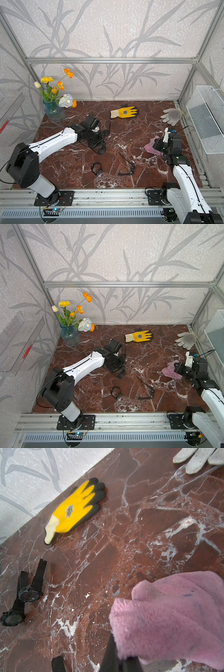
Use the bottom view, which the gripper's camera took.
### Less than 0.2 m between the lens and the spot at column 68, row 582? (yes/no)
No

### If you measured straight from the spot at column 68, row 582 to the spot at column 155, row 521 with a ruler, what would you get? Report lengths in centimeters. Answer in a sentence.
Between the spot at column 68, row 582 and the spot at column 155, row 521, the distance is 25.1 cm.

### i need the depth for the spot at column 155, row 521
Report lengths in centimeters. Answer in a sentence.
The camera is separated from the spot at column 155, row 521 by 24.3 cm.

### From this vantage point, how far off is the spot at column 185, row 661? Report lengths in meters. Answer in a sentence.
The distance from the camera to the spot at column 185, row 661 is 0.159 m.

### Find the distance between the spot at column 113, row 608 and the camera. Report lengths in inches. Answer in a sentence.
The spot at column 113, row 608 lies at roughly 3.5 in from the camera.

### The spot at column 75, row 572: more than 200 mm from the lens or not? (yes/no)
Yes

